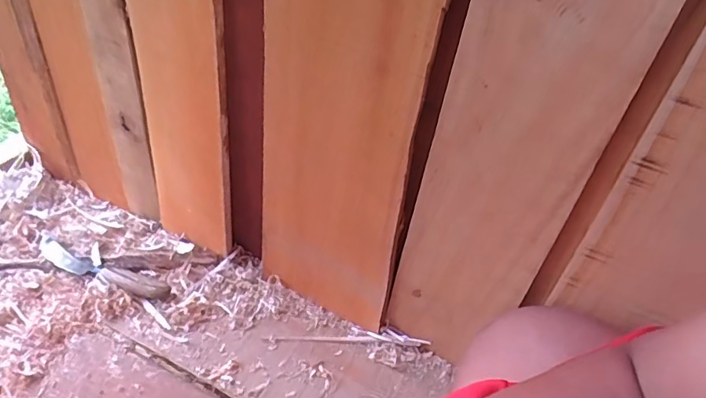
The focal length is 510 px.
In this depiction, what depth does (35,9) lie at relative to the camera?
0.584 metres

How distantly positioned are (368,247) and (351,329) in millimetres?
139

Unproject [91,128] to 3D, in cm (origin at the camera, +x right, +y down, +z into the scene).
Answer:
(-34.6, -9.3, 67.2)

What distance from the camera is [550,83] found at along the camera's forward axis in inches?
15.00

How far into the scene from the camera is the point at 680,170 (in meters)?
0.375

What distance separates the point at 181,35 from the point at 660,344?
0.488 metres

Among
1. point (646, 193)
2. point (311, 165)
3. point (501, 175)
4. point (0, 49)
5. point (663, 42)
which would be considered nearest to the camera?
point (663, 42)

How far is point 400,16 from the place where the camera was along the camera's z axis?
399 millimetres

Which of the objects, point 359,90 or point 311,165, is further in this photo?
point 311,165

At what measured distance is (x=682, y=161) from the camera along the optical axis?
0.371 m

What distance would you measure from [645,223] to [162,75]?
1.619 feet

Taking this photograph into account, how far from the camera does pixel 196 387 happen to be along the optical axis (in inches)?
22.47

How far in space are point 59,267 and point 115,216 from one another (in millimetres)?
110

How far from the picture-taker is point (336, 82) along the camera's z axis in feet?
1.490

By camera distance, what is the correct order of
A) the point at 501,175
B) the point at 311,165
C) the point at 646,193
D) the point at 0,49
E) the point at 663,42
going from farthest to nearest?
the point at 0,49 > the point at 311,165 > the point at 501,175 > the point at 646,193 > the point at 663,42

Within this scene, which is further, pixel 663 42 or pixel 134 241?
pixel 134 241

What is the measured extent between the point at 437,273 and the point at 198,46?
34.1 cm

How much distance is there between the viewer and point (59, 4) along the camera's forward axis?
0.565 metres

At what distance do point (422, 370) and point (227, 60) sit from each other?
1.370ft

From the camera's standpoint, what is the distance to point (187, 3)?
48.6cm

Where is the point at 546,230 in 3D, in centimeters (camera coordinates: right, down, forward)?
(17.4, 2.8, 45.9)

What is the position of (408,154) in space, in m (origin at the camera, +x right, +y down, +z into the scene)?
(0.051, -0.041, 0.468)

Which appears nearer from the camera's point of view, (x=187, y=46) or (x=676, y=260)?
(x=676, y=260)
